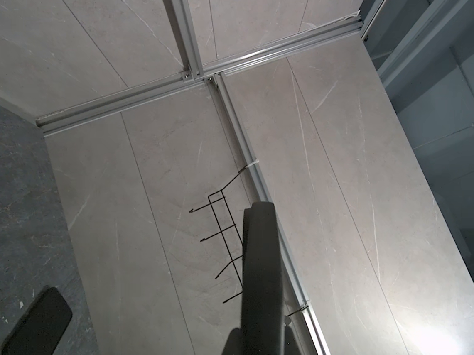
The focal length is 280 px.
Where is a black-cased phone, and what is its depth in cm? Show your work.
Location: (36, 335)
Edge pixels: (18, 322), (57, 346)
Apparent size = √((57 − 18)² + (346 − 322)²) = 46 px
Actual size ≈ 7.8 cm
Distance = focal length × actual size / apparent size = 280 × 7.8 / 46 = 47.5 cm
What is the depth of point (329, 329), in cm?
71.8
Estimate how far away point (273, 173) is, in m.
0.780
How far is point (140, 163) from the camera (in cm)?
76.7
